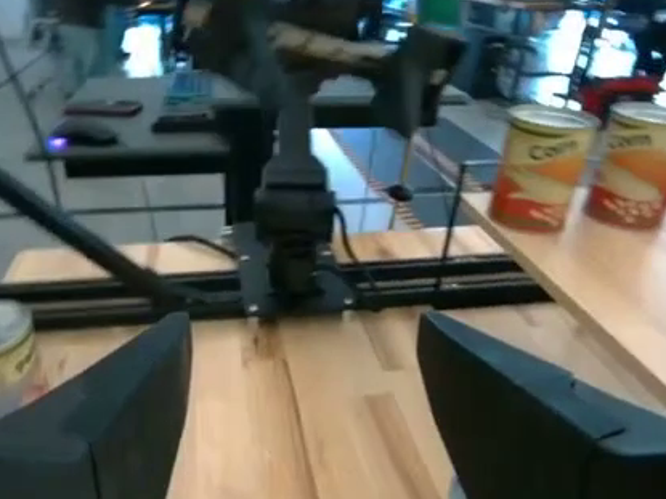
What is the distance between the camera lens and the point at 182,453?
1.383 ft

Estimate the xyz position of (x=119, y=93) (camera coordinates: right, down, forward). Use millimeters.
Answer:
(-476, -348, 1110)

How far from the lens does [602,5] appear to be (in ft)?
13.466

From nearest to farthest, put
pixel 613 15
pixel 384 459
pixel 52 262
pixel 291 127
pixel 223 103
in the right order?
pixel 384 459 → pixel 291 127 → pixel 52 262 → pixel 223 103 → pixel 613 15

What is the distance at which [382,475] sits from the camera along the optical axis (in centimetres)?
42.7

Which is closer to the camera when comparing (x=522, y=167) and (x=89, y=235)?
(x=522, y=167)

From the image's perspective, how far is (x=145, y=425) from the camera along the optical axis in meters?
0.073

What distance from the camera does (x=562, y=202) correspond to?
1.566 ft

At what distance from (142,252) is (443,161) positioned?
9.207 ft

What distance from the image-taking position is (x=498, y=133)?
12.421 feet

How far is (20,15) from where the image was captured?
417.7cm

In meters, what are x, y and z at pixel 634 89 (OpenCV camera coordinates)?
(2.119, -1.141, 3.973)

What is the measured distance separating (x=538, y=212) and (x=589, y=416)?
43.6cm

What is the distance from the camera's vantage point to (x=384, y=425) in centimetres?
47.1

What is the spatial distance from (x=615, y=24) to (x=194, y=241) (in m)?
4.428

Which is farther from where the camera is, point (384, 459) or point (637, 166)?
point (637, 166)

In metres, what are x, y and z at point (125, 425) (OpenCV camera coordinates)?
(-0.027, 0.023, 0.066)

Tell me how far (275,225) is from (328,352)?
14.3cm

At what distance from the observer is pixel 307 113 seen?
21.90 inches

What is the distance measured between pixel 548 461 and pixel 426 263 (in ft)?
2.011

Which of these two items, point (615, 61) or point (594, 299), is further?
point (615, 61)

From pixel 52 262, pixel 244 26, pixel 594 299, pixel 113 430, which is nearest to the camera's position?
pixel 113 430

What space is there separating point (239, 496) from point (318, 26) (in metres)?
0.341
